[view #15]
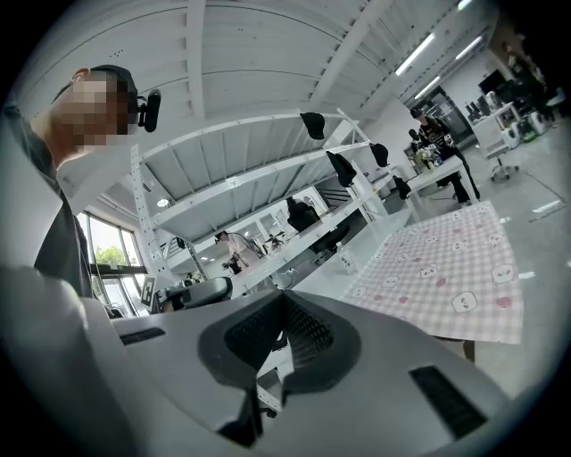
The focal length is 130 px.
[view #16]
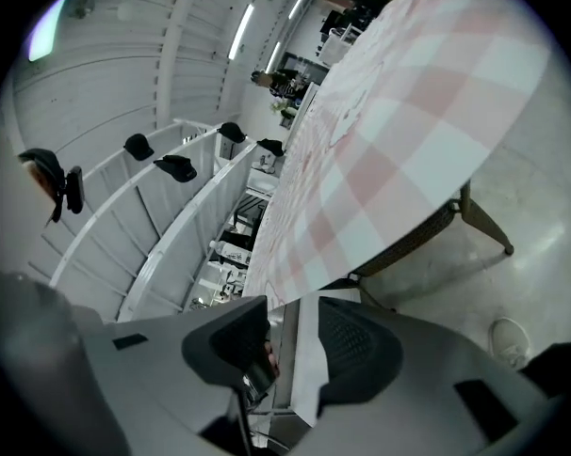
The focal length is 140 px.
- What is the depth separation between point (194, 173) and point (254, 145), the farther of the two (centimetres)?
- Around 46.3 centimetres deeper.
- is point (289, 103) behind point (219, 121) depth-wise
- No.
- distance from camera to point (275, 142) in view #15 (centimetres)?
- Close to 112.0 centimetres.
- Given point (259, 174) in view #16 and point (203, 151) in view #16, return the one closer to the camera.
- Point (203, 151) in view #16, by the look of it.
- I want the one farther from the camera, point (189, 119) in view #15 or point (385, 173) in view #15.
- Point (385, 173) in view #15, by depth.
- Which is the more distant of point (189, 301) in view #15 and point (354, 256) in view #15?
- Point (354, 256) in view #15 is farther.
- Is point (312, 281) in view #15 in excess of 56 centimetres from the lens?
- Yes.
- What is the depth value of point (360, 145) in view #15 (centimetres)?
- Depth: 107.2 centimetres.
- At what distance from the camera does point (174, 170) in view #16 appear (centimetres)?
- That's 62.4 centimetres.
